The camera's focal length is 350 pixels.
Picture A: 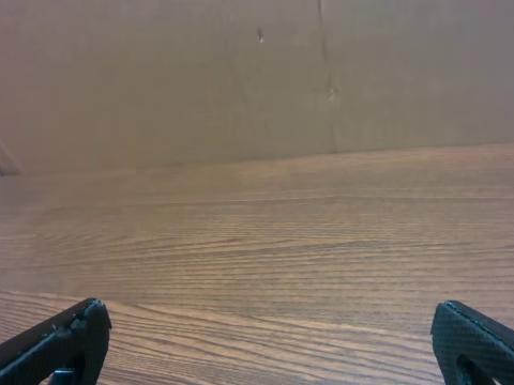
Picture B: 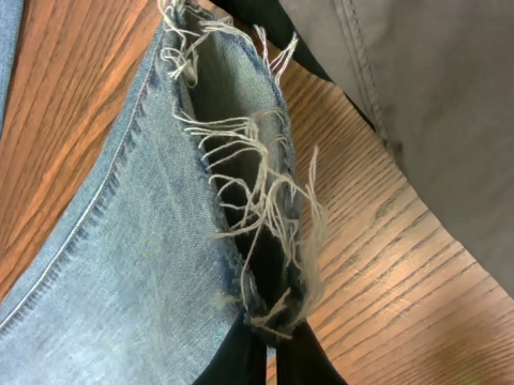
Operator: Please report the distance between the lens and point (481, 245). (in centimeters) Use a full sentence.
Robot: Point (481, 245) is at a depth of 15.8 cm.
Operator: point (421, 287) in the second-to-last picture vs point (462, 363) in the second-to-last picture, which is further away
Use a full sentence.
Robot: Of point (421, 287) in the second-to-last picture and point (462, 363) in the second-to-last picture, the camera is farther from point (421, 287) in the second-to-last picture.
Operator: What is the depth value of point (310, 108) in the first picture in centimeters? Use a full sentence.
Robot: The camera is separated from point (310, 108) in the first picture by 59.6 cm.
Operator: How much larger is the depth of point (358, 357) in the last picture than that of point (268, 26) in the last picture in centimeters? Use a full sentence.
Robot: Taking point (268, 26) in the last picture as the reference, point (358, 357) in the last picture is farther away by 8.6 cm.
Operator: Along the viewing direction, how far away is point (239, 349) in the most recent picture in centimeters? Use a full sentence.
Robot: The estimated depth of point (239, 349) in the most recent picture from the camera is 6.5 cm.
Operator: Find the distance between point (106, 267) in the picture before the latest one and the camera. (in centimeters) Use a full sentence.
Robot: The photo places point (106, 267) in the picture before the latest one at a depth of 46.0 cm.
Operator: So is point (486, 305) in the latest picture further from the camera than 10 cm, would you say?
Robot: yes
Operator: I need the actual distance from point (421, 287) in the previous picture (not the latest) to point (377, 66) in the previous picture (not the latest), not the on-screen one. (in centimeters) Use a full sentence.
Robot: The Euclidean distance from point (421, 287) in the previous picture (not the latest) to point (377, 66) in the previous picture (not the latest) measures 35.7 cm.
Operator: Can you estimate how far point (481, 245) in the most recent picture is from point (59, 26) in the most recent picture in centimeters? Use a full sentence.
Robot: Point (59, 26) in the most recent picture and point (481, 245) in the most recent picture sit about 24.6 cm from each other.
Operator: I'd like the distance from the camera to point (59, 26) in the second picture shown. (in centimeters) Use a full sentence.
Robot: The estimated depth of point (59, 26) in the second picture shown from the camera is 19.3 cm.
